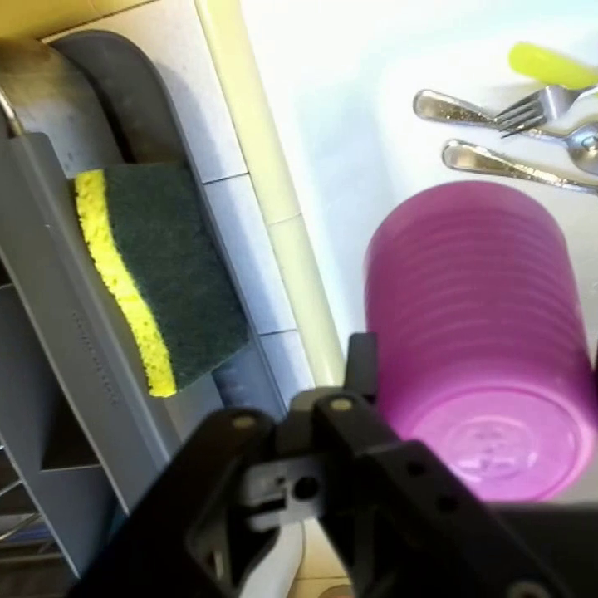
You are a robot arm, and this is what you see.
To keep a tool well away from the sponge at (152,250), on which side of the purple cup at (487,393) should it wait, left or right in the image? Right.
If this photo were printed as a transparency, would the purple cup at (487,393) appear on the left or right when viewed face-up? Right.
Considering only the sponge at (152,250) and the purple cup at (487,393), is the purple cup at (487,393) in the foreground or the background? The foreground.
To focus on the sponge at (152,250) instead of the purple cup at (487,393), should a photographer set the lens nearer or farther? Farther.
